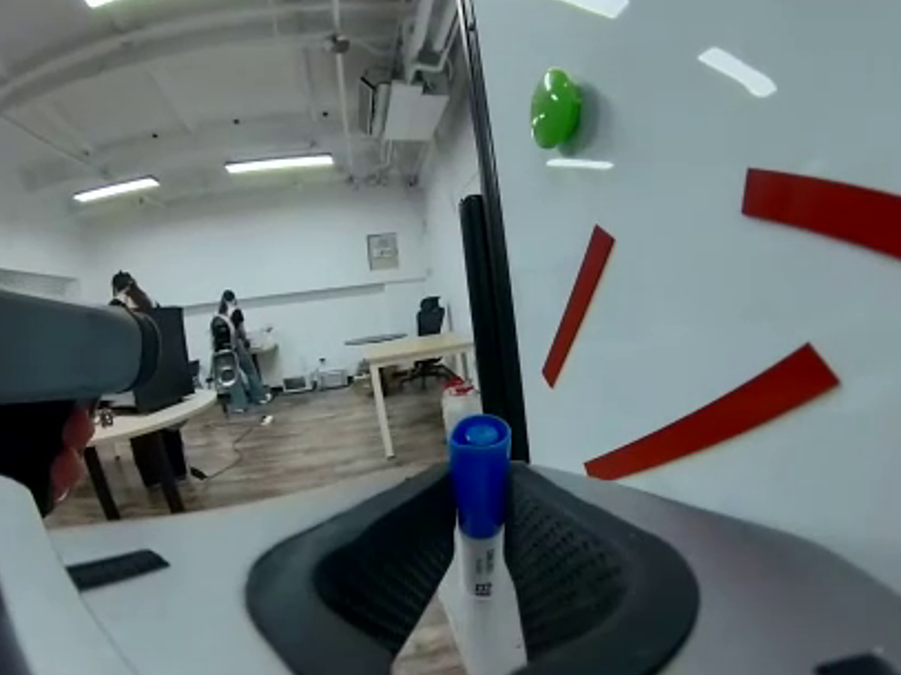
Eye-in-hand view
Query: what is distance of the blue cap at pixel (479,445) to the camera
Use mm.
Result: 95 millimeters
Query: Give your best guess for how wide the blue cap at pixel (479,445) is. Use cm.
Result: 1.7 centimeters
